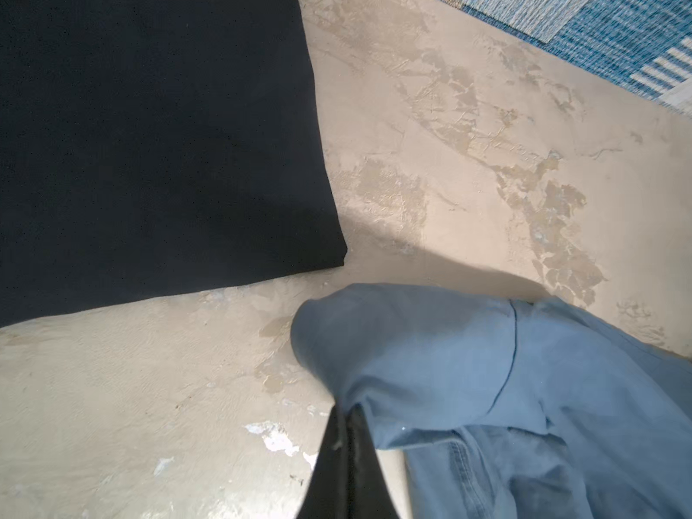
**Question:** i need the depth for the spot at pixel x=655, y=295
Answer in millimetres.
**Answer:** 349 mm

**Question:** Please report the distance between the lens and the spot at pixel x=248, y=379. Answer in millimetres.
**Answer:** 218 mm

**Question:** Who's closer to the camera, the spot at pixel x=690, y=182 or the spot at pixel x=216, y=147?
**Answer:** The spot at pixel x=216, y=147

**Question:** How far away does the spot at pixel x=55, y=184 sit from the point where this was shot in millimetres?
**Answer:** 186 mm

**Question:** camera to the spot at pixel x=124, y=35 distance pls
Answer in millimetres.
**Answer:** 208 mm

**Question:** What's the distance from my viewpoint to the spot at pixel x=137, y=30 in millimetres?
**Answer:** 211 mm

